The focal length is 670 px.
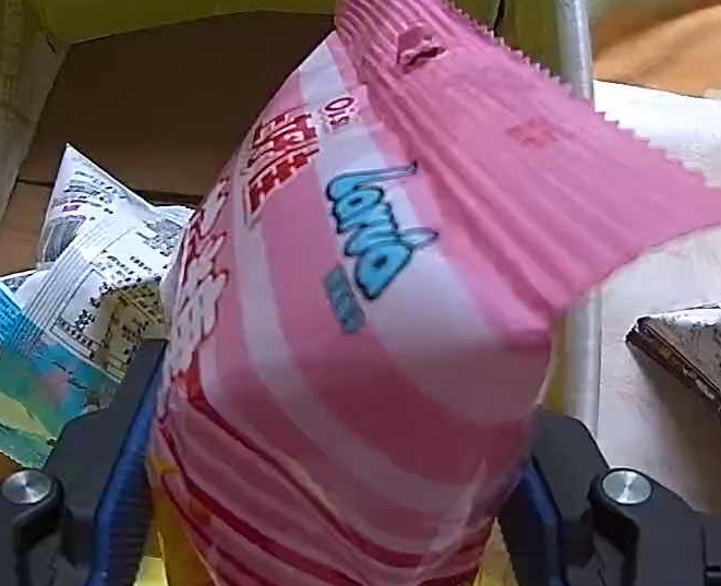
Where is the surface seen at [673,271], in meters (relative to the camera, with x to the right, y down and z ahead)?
(0.133, -0.005, 0.263)

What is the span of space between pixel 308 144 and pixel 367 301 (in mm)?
33

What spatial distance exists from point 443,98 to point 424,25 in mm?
23

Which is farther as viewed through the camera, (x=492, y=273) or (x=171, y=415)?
(x=171, y=415)

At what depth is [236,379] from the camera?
0.074m

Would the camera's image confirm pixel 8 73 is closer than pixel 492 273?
No

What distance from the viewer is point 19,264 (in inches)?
10.89

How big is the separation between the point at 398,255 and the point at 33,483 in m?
0.055

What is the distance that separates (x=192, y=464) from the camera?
83mm

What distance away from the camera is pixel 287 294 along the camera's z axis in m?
0.074

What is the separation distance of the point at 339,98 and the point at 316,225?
3.0 centimetres

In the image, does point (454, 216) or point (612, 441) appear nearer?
point (454, 216)

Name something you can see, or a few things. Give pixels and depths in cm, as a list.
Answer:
- pink marshmallow bag (352, 318): 6.7 cm

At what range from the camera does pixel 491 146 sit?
2.77 inches

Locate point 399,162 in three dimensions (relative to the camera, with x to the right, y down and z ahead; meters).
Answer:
(0.005, -0.015, 0.076)

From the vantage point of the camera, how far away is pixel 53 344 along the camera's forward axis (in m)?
0.202

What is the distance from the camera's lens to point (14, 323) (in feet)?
0.651

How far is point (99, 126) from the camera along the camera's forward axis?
29.4 centimetres
